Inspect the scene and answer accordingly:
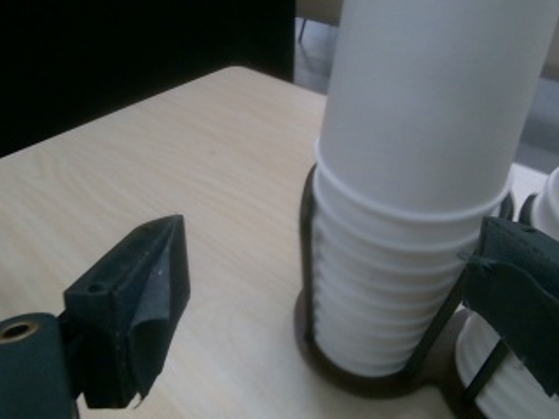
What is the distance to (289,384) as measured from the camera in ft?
0.806

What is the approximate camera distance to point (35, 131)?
644mm

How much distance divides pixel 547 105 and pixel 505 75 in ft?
6.545

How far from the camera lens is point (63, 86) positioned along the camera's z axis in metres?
0.659

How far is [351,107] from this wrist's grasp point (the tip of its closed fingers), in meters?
0.057

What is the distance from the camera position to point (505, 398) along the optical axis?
191mm

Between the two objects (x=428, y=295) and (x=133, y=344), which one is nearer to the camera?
(x=133, y=344)

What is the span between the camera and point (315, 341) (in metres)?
0.251

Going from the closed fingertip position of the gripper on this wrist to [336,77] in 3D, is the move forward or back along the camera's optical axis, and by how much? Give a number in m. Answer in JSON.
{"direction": "forward", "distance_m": 0.037}

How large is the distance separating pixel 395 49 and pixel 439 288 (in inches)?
4.26

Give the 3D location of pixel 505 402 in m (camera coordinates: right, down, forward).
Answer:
(0.118, 0.101, 0.192)

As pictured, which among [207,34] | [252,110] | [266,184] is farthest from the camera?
[207,34]

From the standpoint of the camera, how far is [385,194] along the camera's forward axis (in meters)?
0.147

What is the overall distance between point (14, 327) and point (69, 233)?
1.109 feet

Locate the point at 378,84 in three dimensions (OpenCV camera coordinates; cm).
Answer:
(3.4, -4.3, 13.0)

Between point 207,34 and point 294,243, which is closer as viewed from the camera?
point 294,243

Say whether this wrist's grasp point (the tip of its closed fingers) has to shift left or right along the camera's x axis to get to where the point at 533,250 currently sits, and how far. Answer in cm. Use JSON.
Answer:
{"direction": "right", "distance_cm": 3.8}

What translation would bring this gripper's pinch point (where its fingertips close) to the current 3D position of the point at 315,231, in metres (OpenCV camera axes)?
(0.005, 0.004, 0.076)

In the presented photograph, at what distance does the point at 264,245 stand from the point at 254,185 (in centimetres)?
8.8

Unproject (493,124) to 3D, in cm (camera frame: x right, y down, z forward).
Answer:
(7.3, -2.9, 12.7)

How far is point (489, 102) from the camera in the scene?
0.121 meters

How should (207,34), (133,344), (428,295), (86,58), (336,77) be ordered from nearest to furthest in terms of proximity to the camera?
(133,344) → (336,77) → (428,295) → (86,58) → (207,34)

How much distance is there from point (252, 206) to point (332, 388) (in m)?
0.191

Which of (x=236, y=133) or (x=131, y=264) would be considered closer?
(x=131, y=264)

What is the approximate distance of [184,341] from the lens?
273 millimetres

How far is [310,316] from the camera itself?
0.779 ft

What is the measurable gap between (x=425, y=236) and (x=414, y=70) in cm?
6.5
